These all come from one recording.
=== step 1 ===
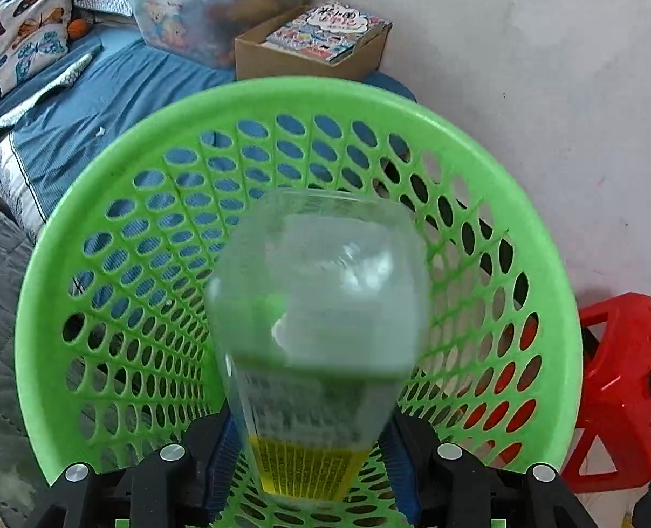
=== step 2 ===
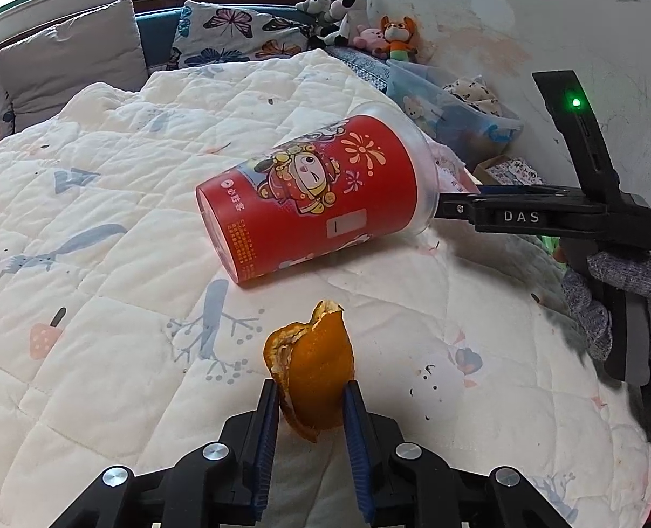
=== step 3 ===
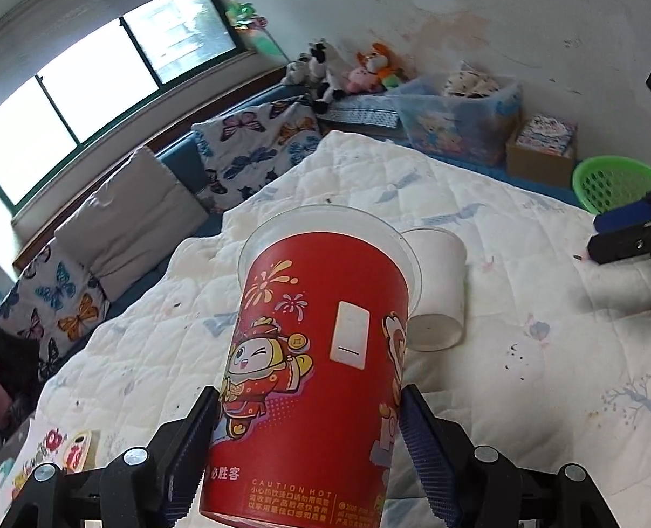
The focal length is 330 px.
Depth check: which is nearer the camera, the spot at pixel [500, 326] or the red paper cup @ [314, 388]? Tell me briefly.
The red paper cup @ [314, 388] is closest.
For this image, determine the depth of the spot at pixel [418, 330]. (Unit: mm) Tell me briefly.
The depth is 240 mm.
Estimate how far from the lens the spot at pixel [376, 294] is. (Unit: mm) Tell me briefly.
115 mm from the camera.
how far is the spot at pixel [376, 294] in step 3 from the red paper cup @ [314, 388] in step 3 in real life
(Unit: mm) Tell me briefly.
41 mm
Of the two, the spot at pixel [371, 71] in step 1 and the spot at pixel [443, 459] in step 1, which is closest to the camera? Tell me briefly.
The nearer one is the spot at pixel [443, 459] in step 1.
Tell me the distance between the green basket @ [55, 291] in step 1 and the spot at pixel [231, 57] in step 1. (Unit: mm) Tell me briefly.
Around 666 mm.
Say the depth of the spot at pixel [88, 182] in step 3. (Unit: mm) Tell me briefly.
1729 mm from the camera.
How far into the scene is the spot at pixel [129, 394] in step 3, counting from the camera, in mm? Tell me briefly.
Around 340 mm.
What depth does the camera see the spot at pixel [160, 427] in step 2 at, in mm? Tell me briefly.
Its depth is about 122 mm.
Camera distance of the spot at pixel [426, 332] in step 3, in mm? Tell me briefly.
Depth: 241 mm.
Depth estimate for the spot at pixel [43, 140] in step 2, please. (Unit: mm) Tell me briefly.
I'd estimate 259 mm.
